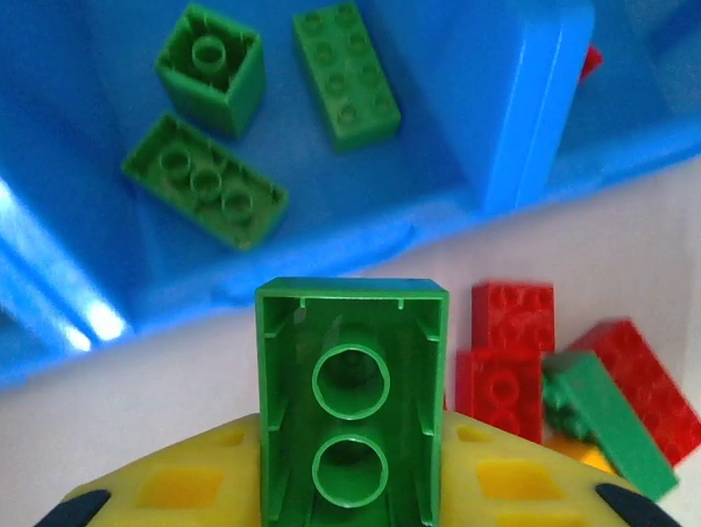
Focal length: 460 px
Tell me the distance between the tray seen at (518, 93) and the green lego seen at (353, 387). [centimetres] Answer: About 10.0 cm.
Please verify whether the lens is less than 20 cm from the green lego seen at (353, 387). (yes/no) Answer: Yes.
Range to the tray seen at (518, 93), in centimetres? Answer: About 13.3 cm.
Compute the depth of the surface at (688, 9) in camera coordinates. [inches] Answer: About 8.9 in.
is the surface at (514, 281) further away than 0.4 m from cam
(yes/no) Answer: No.
